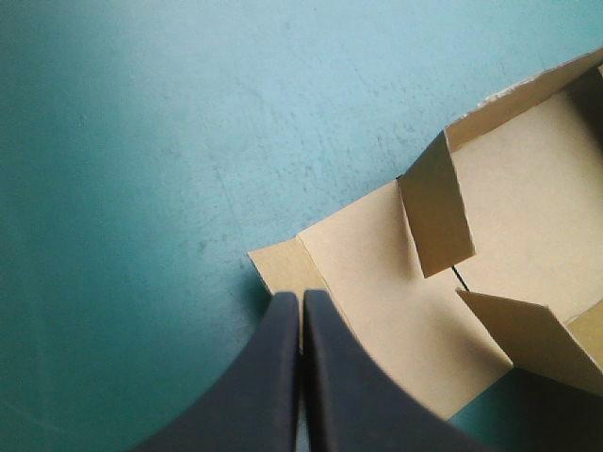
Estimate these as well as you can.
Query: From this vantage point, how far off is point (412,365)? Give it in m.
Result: Roughly 0.348 m from the viewpoint.
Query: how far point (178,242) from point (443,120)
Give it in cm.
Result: Roughly 25.6 cm in a straight line.
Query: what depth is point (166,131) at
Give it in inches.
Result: Roughly 14.9 in.
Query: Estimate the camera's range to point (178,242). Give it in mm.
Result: 355 mm, roughly.
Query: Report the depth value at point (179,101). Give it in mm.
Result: It's 388 mm away.
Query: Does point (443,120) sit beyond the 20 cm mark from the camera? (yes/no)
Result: yes
